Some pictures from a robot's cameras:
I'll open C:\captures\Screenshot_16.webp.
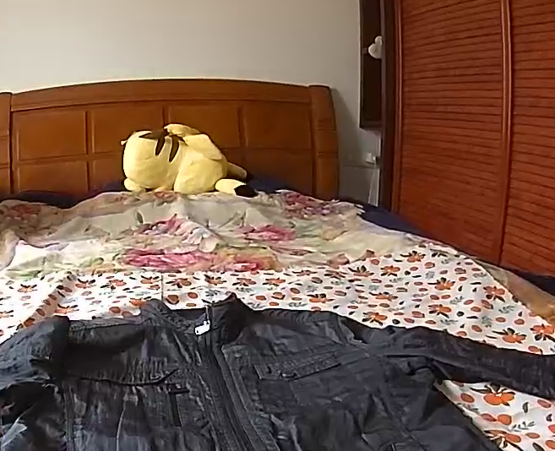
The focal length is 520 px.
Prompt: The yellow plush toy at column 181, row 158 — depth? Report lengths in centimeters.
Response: It's roughly 183cm from the lens.

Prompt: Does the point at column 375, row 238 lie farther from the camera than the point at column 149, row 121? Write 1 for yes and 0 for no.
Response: 0

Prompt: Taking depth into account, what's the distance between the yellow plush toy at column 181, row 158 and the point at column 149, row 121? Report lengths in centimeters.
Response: Somewhere around 28cm.

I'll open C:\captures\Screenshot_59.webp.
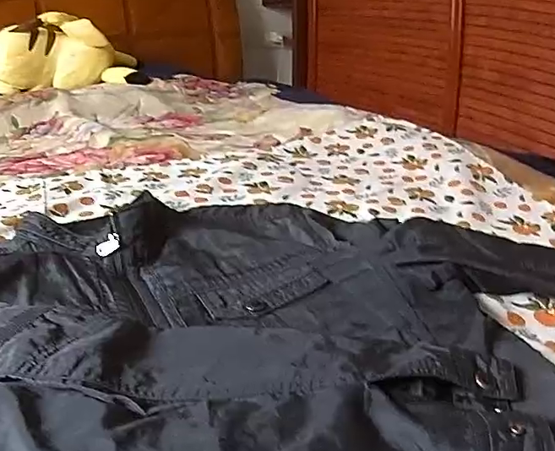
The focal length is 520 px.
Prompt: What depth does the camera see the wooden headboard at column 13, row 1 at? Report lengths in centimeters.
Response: Maybe 148cm.

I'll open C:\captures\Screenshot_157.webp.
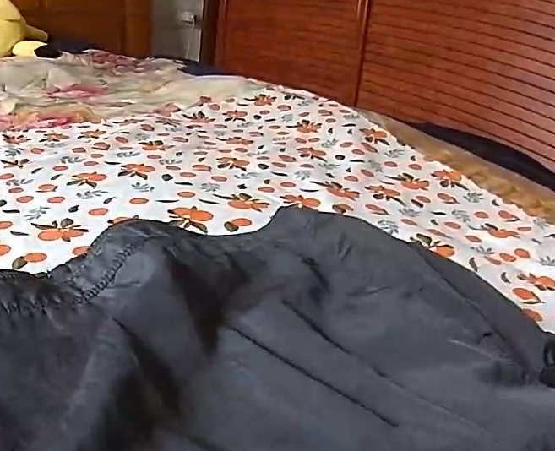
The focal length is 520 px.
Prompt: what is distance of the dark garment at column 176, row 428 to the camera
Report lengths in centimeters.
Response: 20cm or so.

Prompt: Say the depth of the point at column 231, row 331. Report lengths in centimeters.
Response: About 27cm from the camera.

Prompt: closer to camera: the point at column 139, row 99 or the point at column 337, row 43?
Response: The point at column 139, row 99 is the nearer one.

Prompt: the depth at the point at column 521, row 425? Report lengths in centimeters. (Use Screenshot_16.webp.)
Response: I'd estimate 54cm.

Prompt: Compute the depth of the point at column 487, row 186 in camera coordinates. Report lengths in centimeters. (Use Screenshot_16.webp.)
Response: That's 138cm.

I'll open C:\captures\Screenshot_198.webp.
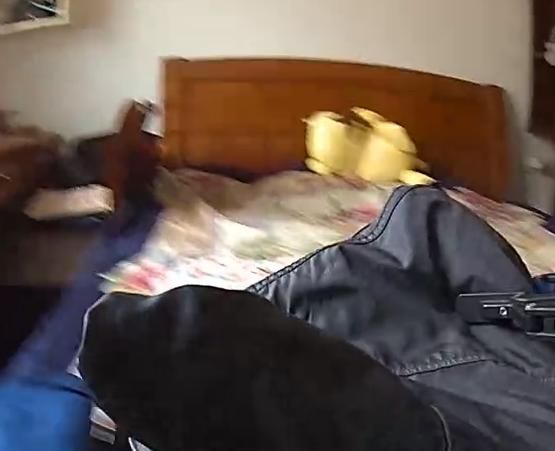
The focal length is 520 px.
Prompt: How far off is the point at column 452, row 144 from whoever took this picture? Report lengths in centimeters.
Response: 203cm.

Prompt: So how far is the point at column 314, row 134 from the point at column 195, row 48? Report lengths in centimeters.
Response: Best guess: 59cm.

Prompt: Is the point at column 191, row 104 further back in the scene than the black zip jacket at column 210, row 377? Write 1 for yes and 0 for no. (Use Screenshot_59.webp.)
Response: 1

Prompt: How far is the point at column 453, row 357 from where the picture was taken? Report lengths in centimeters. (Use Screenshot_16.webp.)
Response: Somewhere near 66cm.

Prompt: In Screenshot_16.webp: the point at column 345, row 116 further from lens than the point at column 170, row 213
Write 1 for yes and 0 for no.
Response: 1

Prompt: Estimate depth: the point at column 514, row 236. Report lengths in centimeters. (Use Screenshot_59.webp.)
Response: I'd estimate 62cm.

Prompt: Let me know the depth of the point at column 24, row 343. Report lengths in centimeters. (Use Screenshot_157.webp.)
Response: 24cm.

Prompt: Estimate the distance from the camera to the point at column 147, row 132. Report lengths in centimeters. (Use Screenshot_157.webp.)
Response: That's 80cm.

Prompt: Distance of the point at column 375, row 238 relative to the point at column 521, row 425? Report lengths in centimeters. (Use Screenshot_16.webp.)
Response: I'd say 78cm.

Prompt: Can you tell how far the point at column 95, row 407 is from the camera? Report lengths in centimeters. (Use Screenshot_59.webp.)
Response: It's roughly 28cm from the lens.

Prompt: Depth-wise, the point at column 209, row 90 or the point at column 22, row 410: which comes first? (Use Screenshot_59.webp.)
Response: The point at column 22, row 410.

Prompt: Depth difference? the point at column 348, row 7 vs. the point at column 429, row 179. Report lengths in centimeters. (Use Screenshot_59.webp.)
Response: I'd say 69cm.

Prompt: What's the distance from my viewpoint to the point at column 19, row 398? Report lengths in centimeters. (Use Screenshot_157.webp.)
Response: The depth is 20cm.

